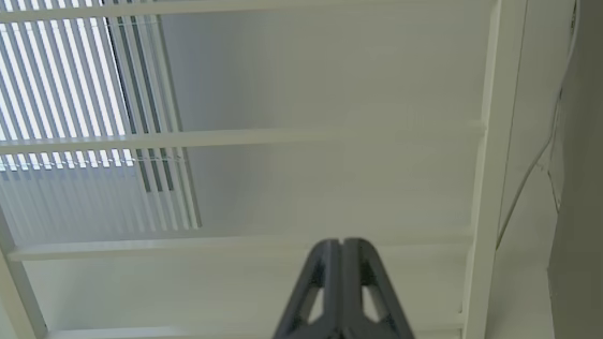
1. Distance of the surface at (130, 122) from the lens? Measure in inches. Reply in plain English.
35.4 in, roughly.
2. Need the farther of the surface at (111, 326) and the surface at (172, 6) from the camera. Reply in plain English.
The surface at (111, 326).
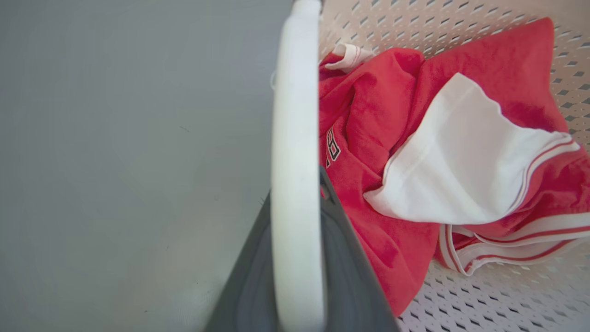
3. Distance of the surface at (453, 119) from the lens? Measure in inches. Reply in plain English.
4.6 in, roughly.
